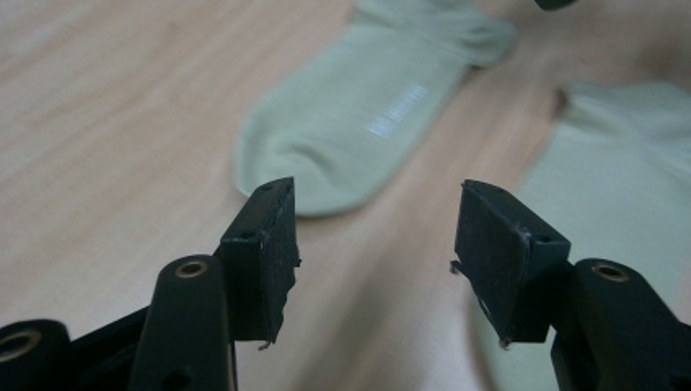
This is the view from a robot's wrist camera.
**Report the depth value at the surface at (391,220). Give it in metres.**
Approximately 0.164m.

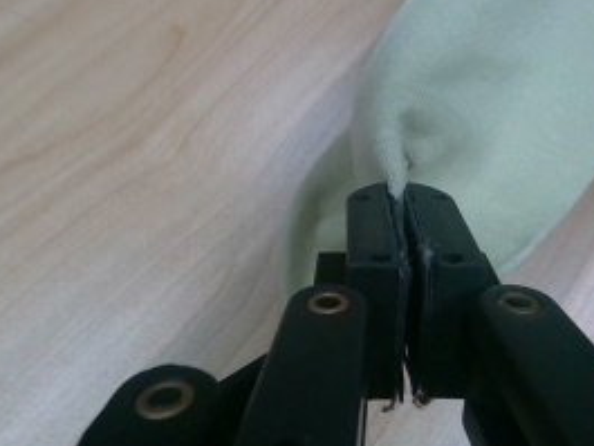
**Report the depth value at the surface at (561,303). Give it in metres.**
Approximately 0.170m.

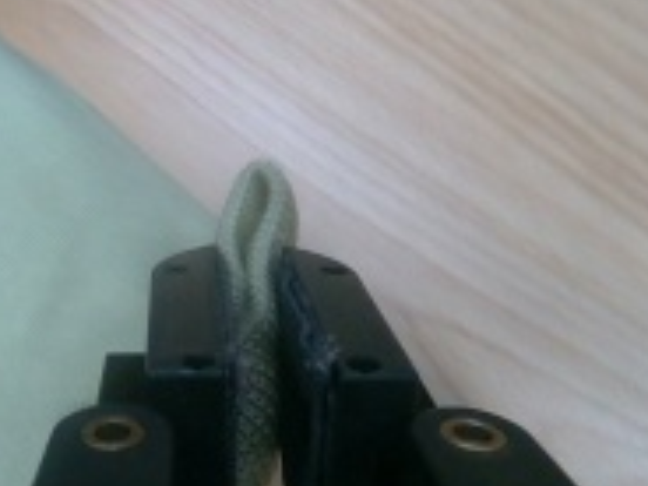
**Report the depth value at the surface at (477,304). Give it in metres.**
Approximately 0.156m.

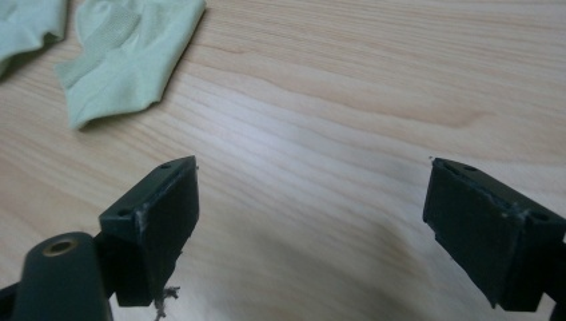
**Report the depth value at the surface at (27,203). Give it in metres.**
Approximately 0.151m.

